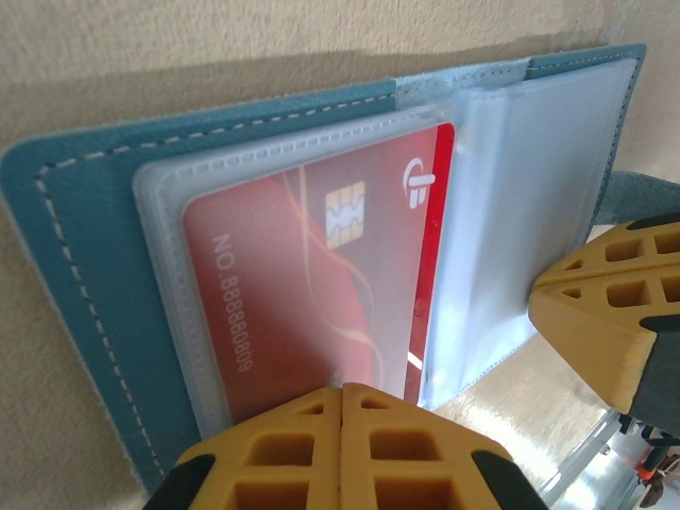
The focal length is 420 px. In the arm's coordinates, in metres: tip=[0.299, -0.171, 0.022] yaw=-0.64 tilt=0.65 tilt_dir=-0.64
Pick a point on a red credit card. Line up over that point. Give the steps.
Red credit card: pixel (315, 254)
Going straight down, the gripper lands at: (334, 398)
Offset right in the picture ≈ -0.006 m
Offset up in the picture ≈ 0.039 m
Picture right, in the arm's axes = (cos(yaw), sin(yaw)) = (cos(-0.64), sin(-0.64)) = (0.802, -0.597)
Picture up, in the arm's axes = (-sin(yaw), cos(yaw)) = (0.597, 0.802)
Move = offset right × picture right + offset up × picture up = -0.006 × (0.802, -0.597) + 0.039 × (0.597, 0.802) = (0.018, 0.035) m
Target = tip + move = (0.299, -0.171) + (0.018, 0.035) = (0.317, -0.136) m
Length of the move = √(0.018² + 0.035²) = 0.039 m
Lined up before the move (within 0.02 m)? 0.039 ≥ 0.02, so no
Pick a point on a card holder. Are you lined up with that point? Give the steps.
Card holder: pixel (67, 183)
Going straight down, the gripper lands at: (334, 398)
Offset right in the picture ≈ -0.039 m
Offset up in the picture ≈ 0.057 m
Picture right, in the arm's axes = (cos(yaw), sin(yaw)) = (cos(-0.64), sin(-0.64)) = (0.802, -0.597)
Picture up, in the arm's axes = (-sin(yaw), cos(yaw)) = (0.597, 0.802)
Move = offset right × picture right + offset up × picture up = -0.039 × (0.802, -0.597) + 0.057 × (0.597, 0.802) = (0.003, 0.069) m
Target = tip + move = (0.299, -0.171) + (0.003, 0.069) = (0.302, -0.102) m
Length of the move = √(0.003² + 0.069²) = 0.069 m
Lined up (within 0.02 m)? 0.069 ≥ 0.02, so no
